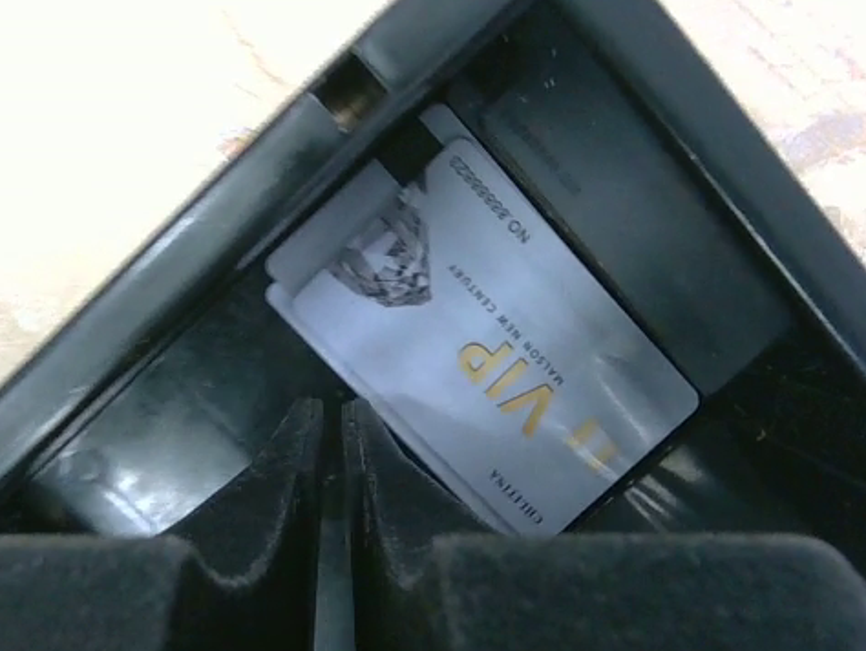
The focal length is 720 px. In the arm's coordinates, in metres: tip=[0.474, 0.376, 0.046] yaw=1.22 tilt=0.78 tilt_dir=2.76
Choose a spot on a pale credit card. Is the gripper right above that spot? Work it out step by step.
Pale credit card: pixel (457, 313)
Going straight down, the gripper lands at: (330, 396)
Offset right in the picture: about 0.029 m
Offset up in the picture: about 0.020 m
Picture right, in the arm's axes = (cos(yaw), sin(yaw)) = (cos(1.22), sin(1.22)) = (0.344, 0.939)
Picture up, in the arm's axes = (-sin(yaw), cos(yaw)) = (-0.939, 0.344)
Move = offset right * picture right + offset up * picture up = 0.029 * (0.344, 0.939) + 0.020 * (-0.939, 0.344) = (-0.009, 0.034) m
Target = tip + move = (0.474, 0.376) + (-0.009, 0.034) = (0.465, 0.410) m
Length of the move = sqrt((-0.009)^2 + 0.034^2) = 0.035 m
Lined up (within 0.02 m)? 0.035 >= 0.02, so no
